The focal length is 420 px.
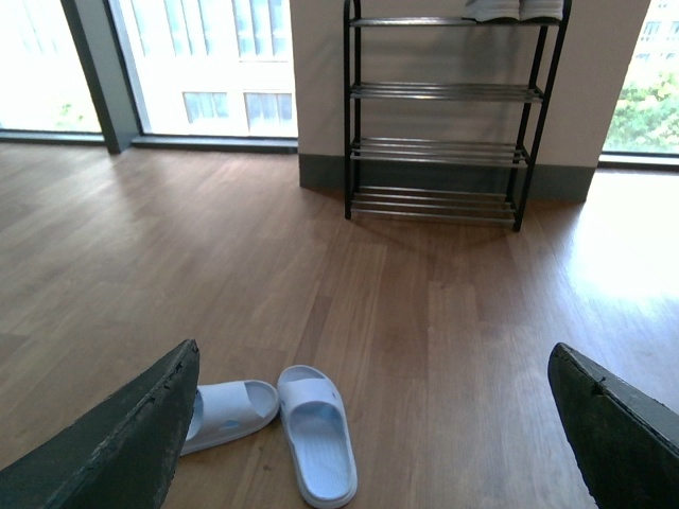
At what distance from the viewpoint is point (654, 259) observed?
1.054 meters

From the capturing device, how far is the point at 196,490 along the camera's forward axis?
590 millimetres

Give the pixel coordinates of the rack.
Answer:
[439,106]

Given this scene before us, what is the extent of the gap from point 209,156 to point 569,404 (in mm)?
1771

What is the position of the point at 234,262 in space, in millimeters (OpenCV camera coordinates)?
(-262, 8, 1056)

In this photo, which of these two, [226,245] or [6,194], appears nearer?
[226,245]

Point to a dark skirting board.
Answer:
(319,171)

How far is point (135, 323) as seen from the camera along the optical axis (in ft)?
2.850

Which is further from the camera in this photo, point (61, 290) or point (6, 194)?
point (6, 194)

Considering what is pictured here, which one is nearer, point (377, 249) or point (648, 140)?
point (377, 249)

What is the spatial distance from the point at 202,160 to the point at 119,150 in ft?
1.282

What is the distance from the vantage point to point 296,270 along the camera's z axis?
102.5cm

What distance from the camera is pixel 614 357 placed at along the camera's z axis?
2.549ft

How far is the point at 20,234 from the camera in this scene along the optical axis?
1.167m

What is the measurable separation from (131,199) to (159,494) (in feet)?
4.738

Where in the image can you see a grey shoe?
[515, 12]

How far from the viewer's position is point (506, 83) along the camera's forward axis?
3.689 ft

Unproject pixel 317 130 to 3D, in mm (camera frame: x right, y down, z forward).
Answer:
(-69, -402, 1320)

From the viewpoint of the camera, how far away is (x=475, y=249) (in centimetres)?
110.5

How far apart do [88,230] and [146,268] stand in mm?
303
